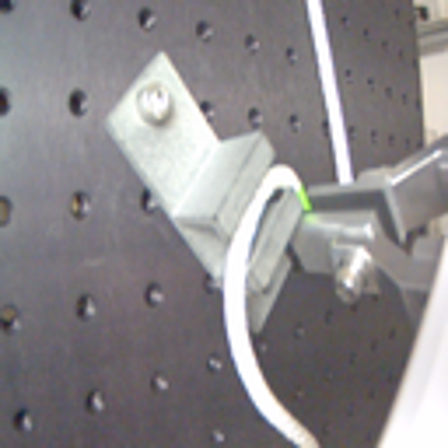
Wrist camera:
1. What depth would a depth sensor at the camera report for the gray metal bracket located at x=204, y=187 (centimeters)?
about 12.2 cm
